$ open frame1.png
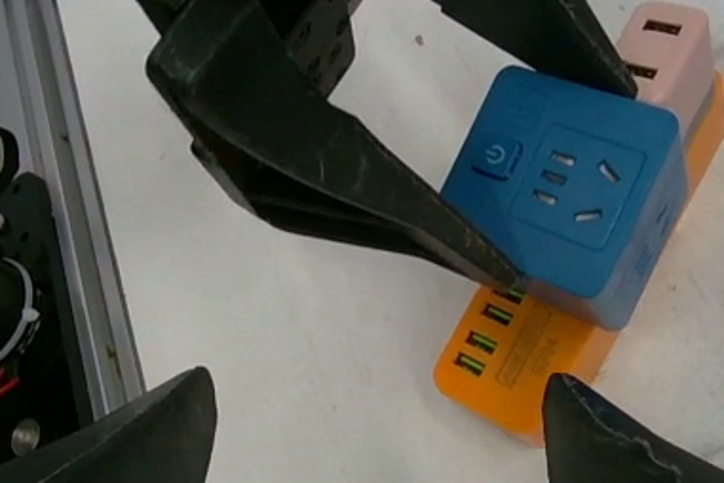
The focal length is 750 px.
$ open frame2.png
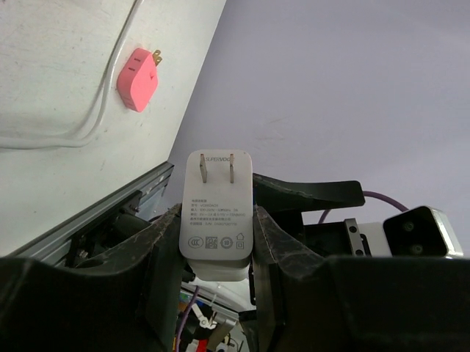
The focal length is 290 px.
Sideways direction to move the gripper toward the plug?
Left.
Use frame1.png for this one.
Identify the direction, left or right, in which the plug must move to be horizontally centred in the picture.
Left.
